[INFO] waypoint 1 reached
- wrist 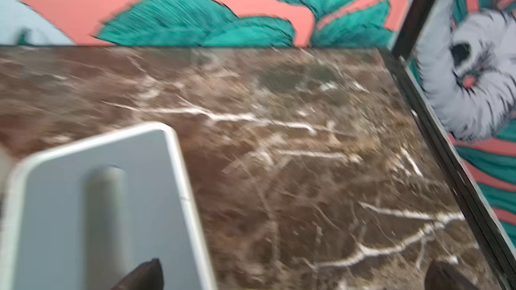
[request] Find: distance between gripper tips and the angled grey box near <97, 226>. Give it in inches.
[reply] 7.3 inches.
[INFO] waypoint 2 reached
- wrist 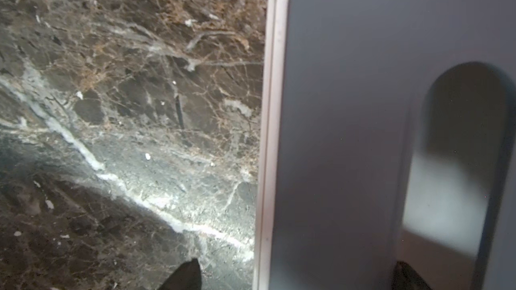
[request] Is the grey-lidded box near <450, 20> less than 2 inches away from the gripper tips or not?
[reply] No.
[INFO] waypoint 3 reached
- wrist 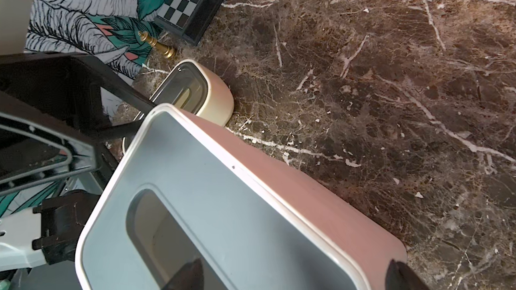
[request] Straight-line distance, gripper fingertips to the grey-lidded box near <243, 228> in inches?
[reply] 1.8 inches.
